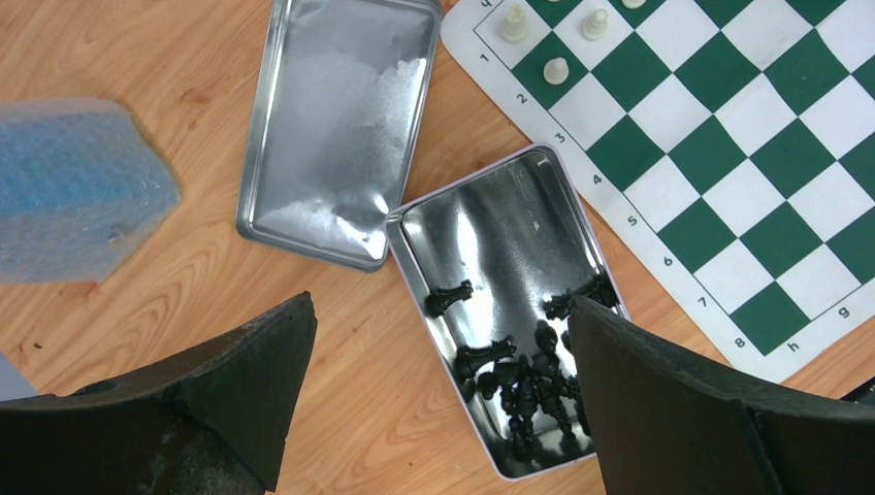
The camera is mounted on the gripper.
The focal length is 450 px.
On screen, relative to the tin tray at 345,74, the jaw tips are lower.
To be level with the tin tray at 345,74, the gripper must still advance 21 cm.
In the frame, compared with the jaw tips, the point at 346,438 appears lower.
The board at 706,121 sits 24 cm from the gripper's fingertips.
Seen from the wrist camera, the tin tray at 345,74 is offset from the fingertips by 7 cm left.
